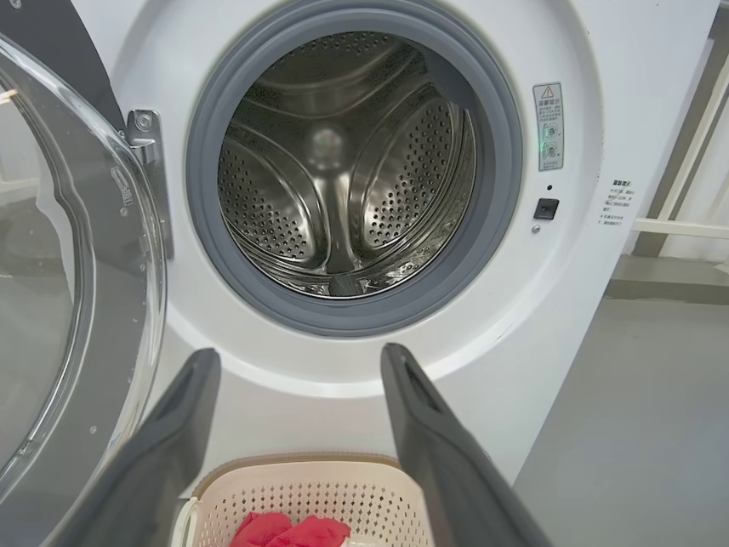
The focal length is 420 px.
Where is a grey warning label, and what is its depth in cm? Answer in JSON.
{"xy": [548, 126], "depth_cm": 38.0}
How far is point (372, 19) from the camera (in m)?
0.329
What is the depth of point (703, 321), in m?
1.143
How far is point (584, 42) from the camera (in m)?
0.335
